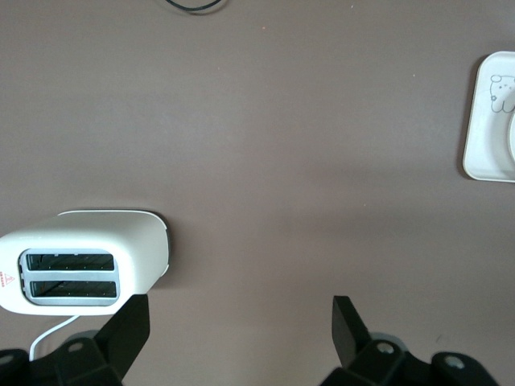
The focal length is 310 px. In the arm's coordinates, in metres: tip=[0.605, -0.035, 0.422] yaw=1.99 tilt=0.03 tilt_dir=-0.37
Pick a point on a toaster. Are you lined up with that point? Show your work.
Toaster: pixel (81, 261)
Going straight down, the gripper lands at: (260, 204)
Error right in the picture ≈ -0.282 m
Error up in the picture ≈ -0.072 m
Picture right, in the arm's axes = (cos(yaw), sin(yaw)) = (cos(1.99), sin(1.99)) = (-0.407, 0.913)
Picture up, in the arm's axes = (-sin(yaw), cos(yaw)) = (-0.913, -0.407)
Move = error right * picture right + error up * picture up = -0.282 * (-0.407, 0.913) + (-0.072) * (-0.913, -0.407) = (0.181, -0.228) m
Goal = tip + move = (0.605, -0.035) + (0.181, -0.228) = (0.786, -0.263) m
Distance to move = sqrt(0.181^2 + (-0.228)^2) = 0.291 m
Lined up (within 0.02 m)? 0.291 >= 0.02, so no
